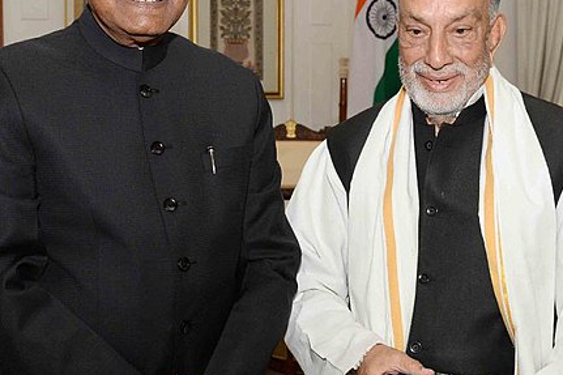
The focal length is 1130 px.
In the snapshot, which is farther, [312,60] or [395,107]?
[312,60]

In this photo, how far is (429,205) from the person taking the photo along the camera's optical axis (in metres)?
2.03

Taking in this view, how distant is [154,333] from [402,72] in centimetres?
64

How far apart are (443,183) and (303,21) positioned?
576 cm

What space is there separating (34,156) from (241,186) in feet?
1.16

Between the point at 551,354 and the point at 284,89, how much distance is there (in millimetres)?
5864

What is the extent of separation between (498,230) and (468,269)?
9 cm

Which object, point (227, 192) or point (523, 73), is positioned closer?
point (227, 192)

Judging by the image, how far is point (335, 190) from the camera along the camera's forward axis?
2123 millimetres

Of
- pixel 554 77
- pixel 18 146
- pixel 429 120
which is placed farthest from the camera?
pixel 554 77

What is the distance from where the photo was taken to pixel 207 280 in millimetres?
1882

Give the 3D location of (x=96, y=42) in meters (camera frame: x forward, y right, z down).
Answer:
(1.92, -0.31, -0.25)

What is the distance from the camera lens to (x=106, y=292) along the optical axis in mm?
1809

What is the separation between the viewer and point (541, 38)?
23.5ft

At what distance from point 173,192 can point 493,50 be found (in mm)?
655

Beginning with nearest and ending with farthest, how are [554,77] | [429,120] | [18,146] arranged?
1. [18,146]
2. [429,120]
3. [554,77]

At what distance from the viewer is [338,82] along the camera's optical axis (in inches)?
307

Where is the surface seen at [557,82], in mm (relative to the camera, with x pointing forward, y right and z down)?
(7100, 1755, -666)

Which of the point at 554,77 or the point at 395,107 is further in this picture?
the point at 554,77

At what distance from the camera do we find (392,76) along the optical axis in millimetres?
6850

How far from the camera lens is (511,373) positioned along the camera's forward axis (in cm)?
198

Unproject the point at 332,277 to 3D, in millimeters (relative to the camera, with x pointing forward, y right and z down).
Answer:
(2096, 95, 168)

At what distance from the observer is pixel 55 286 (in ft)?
5.93
